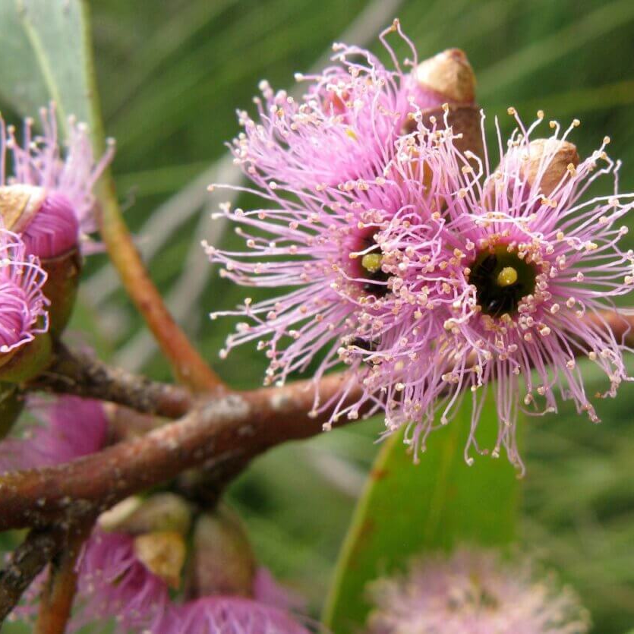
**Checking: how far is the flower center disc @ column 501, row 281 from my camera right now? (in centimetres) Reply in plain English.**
The camera is separated from the flower center disc @ column 501, row 281 by 11.3 centimetres.

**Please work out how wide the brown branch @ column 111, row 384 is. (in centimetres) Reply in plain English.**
Width-wise, the brown branch @ column 111, row 384 comes in at 0.3 centimetres.

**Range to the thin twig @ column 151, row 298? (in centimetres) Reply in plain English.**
The camera is separated from the thin twig @ column 151, row 298 by 14.1 centimetres.

